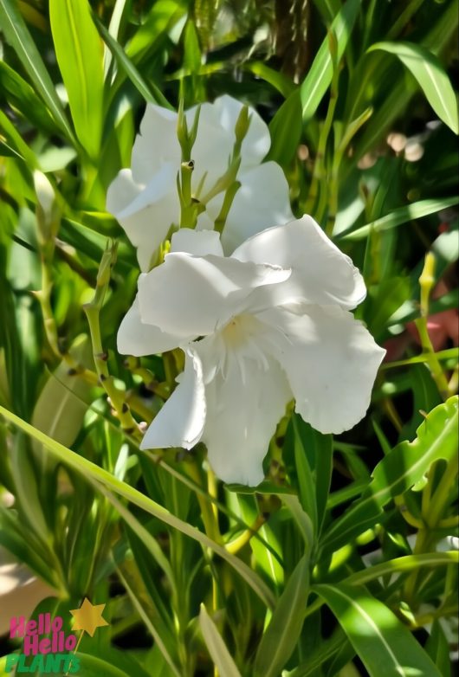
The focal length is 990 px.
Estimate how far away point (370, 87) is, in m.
0.241
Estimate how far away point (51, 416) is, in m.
0.222
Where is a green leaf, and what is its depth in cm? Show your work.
Location: (313, 468)
Opposite edges: (300, 416), (319, 532)
Apparent size = √((319 − 300)² + (532 − 416)²) = 118 px
True size ≈ 2.5 cm
Distance = focal length × true size / apparent size = 990 × 2.5 / 118 = 21.0 cm
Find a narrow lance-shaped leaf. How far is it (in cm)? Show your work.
Location: (399, 472)
Opposite edges: (326, 550), (456, 396)
Apparent size = √((456 − 326)² + (550 − 396)²) = 202 px
True size ≈ 4.2 cm
Distance = focal length × true size / apparent size = 990 × 4.2 / 202 = 20.6 cm
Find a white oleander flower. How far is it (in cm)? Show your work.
Location: (253, 340)
Opposite edges: (141, 447), (352, 262)
Apparent size = √((352 − 141)² + (447 − 262)²) = 281 px
True size ≈ 4.9 cm
Distance = focal length × true size / apparent size = 990 × 4.9 / 281 = 17.3 cm
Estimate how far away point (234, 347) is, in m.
0.180
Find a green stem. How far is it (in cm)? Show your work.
Location: (102, 354)
Opposite edges: (104, 252), (126, 434)
Apparent size = √((126 − 104)² + (434 − 252)²) = 183 px
True size ≈ 3.3 cm
Distance = focal length × true size / apparent size = 990 × 3.3 / 183 = 17.9 cm
